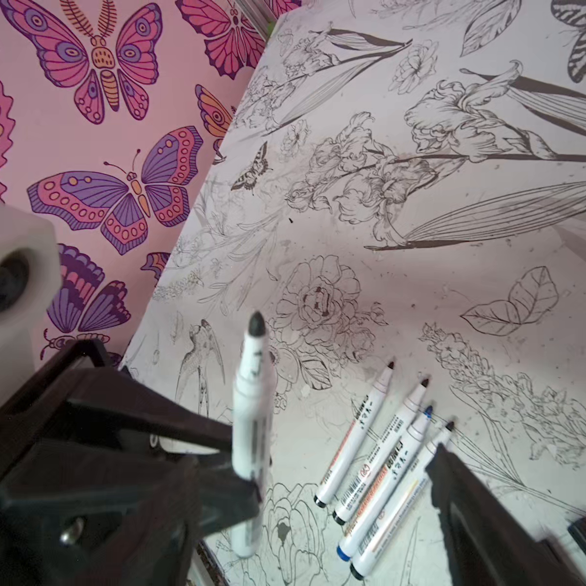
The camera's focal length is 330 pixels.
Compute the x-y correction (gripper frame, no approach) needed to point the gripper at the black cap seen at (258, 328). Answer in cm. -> Left: 2 centimetres, then up: 4 centimetres
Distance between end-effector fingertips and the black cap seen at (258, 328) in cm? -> Roughly 4 centimetres
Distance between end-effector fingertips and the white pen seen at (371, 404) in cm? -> Roughly 19 centimetres
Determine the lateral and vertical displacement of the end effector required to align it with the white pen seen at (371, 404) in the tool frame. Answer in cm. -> Right: 5 centimetres, then down: 12 centimetres
